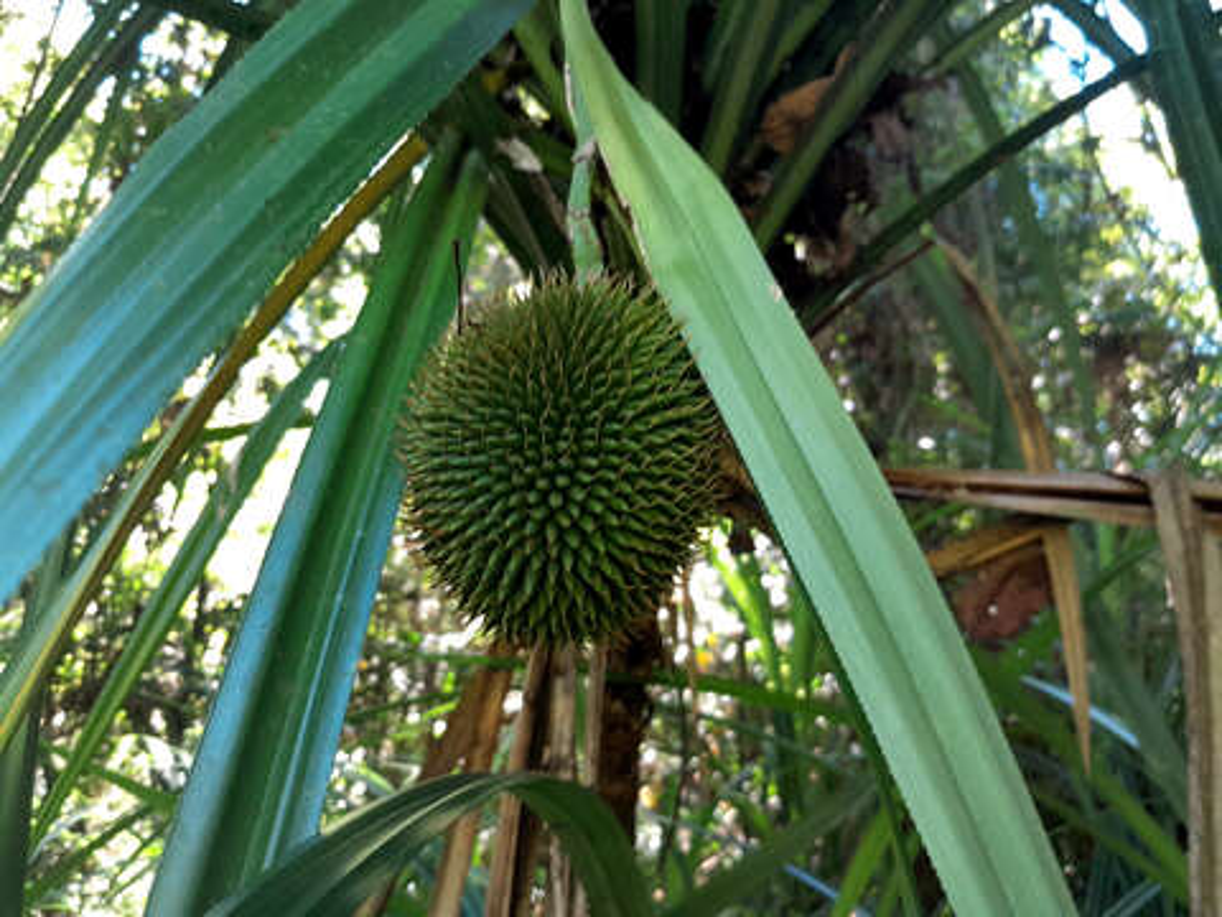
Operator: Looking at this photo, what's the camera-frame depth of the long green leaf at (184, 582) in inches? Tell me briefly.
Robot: Approximately 41.8 in.
